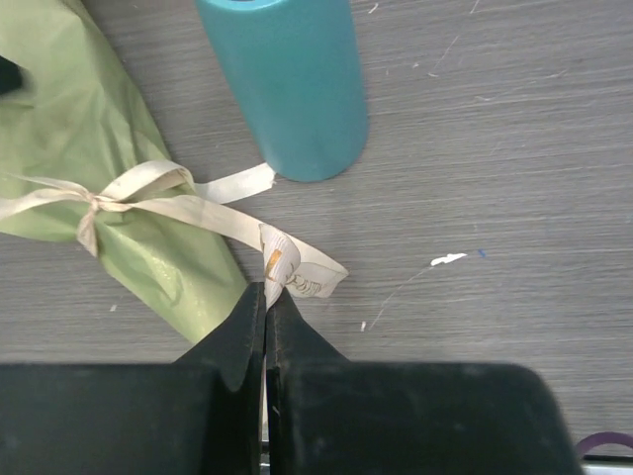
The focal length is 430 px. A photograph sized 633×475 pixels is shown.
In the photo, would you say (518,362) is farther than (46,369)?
Yes

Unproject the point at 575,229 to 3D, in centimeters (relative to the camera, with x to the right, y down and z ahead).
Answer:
(20.7, -0.7, 36.5)

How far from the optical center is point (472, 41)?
1.315 feet

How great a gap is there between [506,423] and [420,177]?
36.5 cm

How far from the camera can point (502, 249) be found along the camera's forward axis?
36.7 centimetres

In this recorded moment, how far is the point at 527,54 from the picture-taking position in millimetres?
394

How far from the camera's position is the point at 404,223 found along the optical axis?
0.379 meters

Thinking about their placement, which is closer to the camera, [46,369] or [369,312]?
[46,369]

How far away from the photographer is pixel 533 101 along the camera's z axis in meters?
0.386

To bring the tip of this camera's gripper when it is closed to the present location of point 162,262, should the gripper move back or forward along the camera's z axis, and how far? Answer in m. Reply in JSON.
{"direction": "forward", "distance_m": 0.180}

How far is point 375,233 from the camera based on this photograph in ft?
1.244

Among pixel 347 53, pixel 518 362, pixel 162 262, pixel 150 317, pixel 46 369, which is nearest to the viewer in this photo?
pixel 46 369

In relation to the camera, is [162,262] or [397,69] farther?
[397,69]

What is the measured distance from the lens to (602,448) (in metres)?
0.336

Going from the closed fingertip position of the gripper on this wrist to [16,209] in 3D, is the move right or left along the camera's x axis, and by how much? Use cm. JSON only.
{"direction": "left", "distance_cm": 20.4}

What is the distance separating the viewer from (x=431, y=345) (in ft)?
1.178

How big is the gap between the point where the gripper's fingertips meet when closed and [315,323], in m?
0.230

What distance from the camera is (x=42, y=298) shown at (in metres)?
0.398

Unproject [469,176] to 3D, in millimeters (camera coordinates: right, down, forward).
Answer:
(129, -52, 380)

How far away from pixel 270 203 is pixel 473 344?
0.209m

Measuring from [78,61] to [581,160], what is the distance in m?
0.429

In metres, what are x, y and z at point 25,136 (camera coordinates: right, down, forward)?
(-0.254, -0.089, 0.348)

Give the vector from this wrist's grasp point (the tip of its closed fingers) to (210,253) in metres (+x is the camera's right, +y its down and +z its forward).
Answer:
(-0.072, -0.006, 0.207)

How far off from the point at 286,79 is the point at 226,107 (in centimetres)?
19.6

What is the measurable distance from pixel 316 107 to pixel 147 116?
0.692 feet

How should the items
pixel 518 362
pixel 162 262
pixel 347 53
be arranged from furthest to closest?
pixel 518 362 > pixel 162 262 > pixel 347 53
